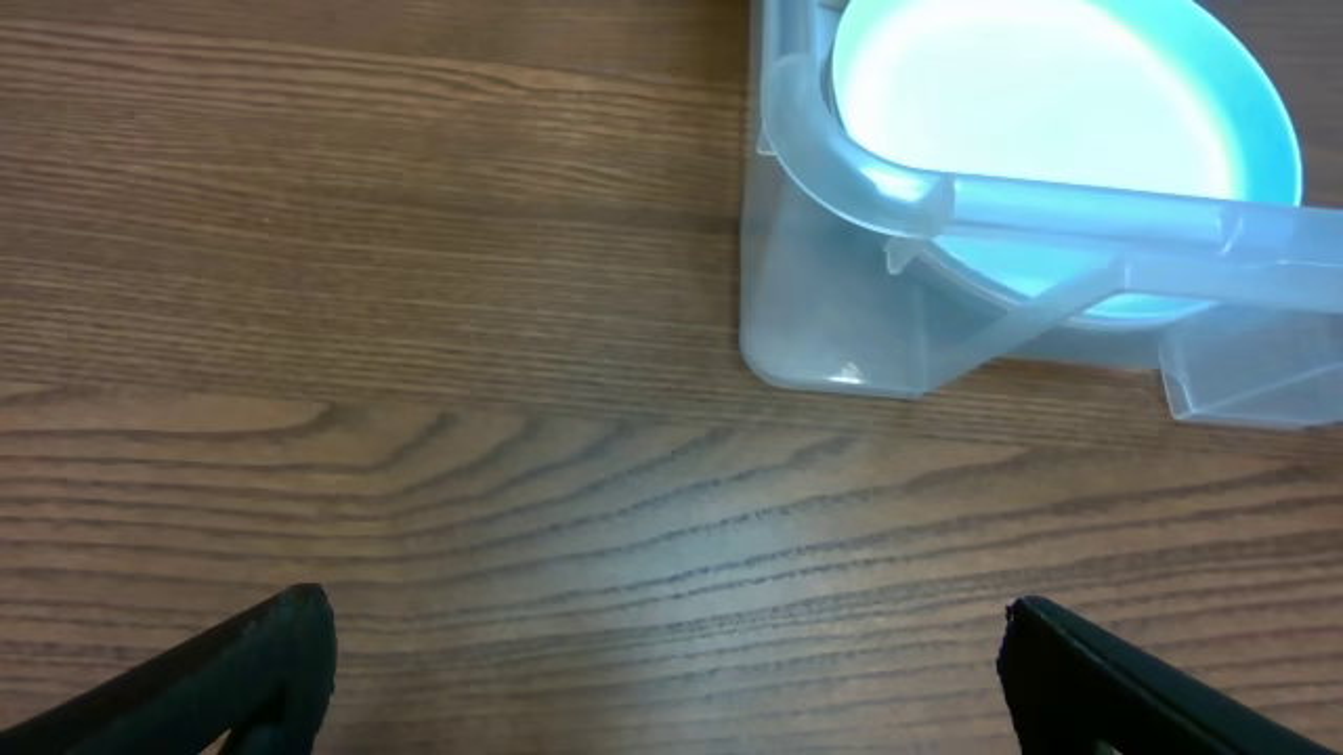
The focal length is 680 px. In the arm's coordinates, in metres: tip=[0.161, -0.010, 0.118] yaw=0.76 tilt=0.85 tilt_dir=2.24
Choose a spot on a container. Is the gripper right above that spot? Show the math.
Container: pixel (1182, 286)
Going straight down, the gripper lands at: (626, 639)
Offset right in the image ~ 0.107 m
Offset up in the image ~ 0.067 m
Image right, in the arm's axes = (cos(yaw), sin(yaw)) = (cos(0.76), sin(0.76)) = (0.725, 0.689)
Image up, in the arm's axes = (-sin(yaw), cos(yaw)) = (-0.689, 0.725)
Move = offset right * image right + offset up * image up = 0.107 * (0.725, 0.689) + 0.067 * (-0.689, 0.725) = (0.031, 0.122) m
Goal = tip + move = (0.161, -0.010) + (0.031, 0.122) = (0.192, 0.112) m
Length of the move = sqrt(0.031**2 + 0.122**2) = 0.126 m
Lined up (within 0.02 m)? 0.126 >= 0.02, so no
